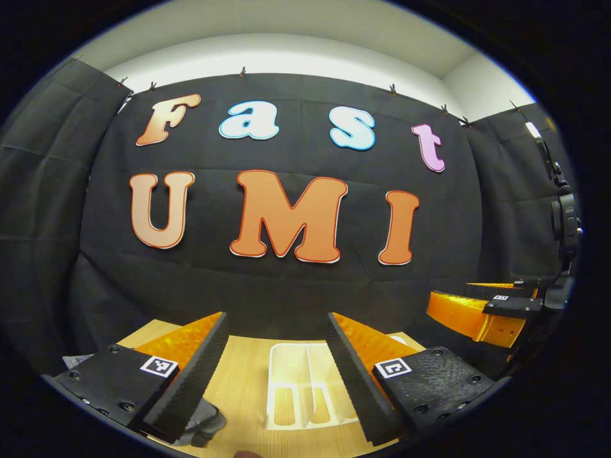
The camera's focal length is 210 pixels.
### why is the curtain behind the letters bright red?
it's not red, it's black

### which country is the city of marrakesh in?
morocco

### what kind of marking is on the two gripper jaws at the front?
each one has a small square black and white marker on it.

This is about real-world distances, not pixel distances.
### what is distance between the point at (136,129) and the point at (291,360)
1.153 meters

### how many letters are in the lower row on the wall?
three letters

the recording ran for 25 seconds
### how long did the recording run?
25 seconds

